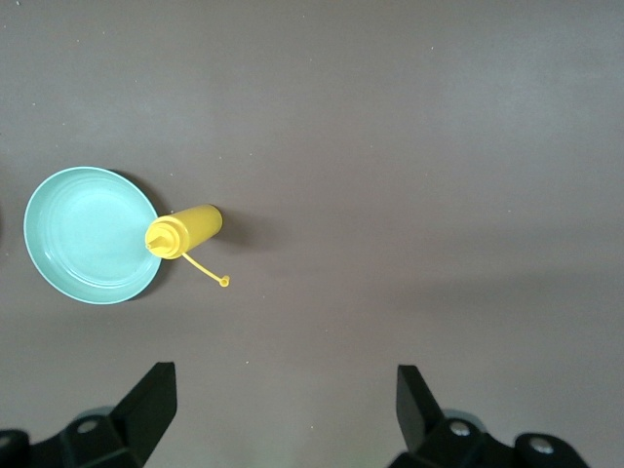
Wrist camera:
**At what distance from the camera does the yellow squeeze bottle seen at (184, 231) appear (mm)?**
About 409 mm.

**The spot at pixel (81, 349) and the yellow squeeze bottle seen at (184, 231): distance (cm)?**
About 34.6 cm.

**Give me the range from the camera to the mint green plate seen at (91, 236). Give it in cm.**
About 54.8 cm.

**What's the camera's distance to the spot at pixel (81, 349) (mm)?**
About 591 mm.

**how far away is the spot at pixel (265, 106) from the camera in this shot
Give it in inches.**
About 20.1 in.

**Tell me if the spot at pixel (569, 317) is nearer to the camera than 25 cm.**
No.

